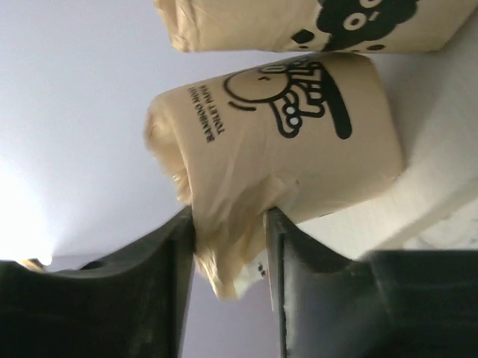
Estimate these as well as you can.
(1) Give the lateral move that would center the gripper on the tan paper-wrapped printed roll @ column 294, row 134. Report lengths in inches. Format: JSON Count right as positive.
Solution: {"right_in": 1.0}
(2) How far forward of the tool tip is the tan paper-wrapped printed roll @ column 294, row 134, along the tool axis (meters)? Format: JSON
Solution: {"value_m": 0.011}
